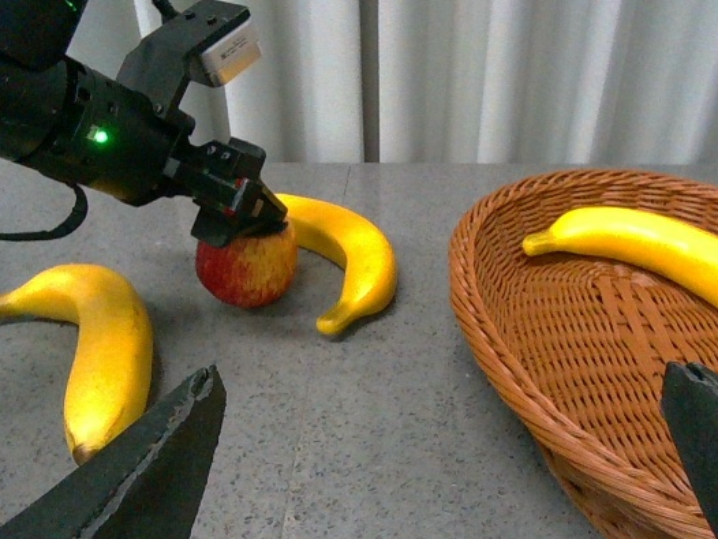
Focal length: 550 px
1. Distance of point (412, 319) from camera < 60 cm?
Yes
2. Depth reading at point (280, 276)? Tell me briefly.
Its depth is about 37.6 cm.
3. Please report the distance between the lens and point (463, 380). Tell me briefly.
The camera is 32.3 cm from point (463, 380).
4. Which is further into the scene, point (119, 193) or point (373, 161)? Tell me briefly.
Farther: point (373, 161)
